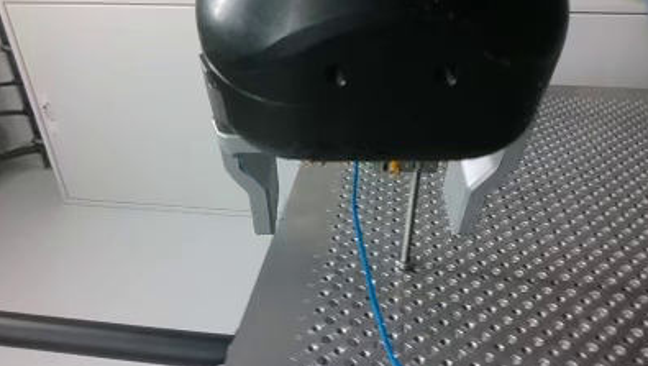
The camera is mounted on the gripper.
sensor-to-post at pixel x=410, y=225 distance (centimetres): 43.9
closer one (point x=602, y=225, point x=258, y=260): point x=602, y=225
measured depth of point x=132, y=89 (centimetres): 148.7
point x=74, y=77 camera range (centimetres): 149.7
more distant: point x=20, y=301 or point x=514, y=291: point x=20, y=301
